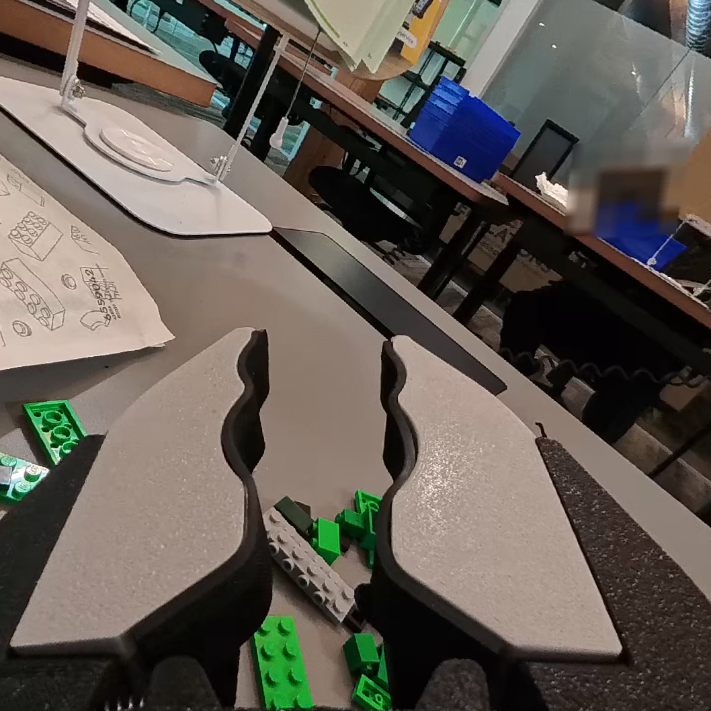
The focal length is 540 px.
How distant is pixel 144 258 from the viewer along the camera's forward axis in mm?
336

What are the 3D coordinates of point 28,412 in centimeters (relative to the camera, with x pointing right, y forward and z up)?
(-11.9, 18.7, -2.2)

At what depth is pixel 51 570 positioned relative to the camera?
0.066m

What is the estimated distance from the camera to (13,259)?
205mm

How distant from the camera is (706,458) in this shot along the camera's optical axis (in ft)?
12.007

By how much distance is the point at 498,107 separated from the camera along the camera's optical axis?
12.566 feet

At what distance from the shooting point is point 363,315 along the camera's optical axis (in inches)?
18.52

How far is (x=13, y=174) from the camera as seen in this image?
0.241 meters

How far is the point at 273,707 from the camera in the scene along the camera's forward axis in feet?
0.503

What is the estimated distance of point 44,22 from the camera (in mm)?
513

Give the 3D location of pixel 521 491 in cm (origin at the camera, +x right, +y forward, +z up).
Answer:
(2.5, 8.3, -2.1)
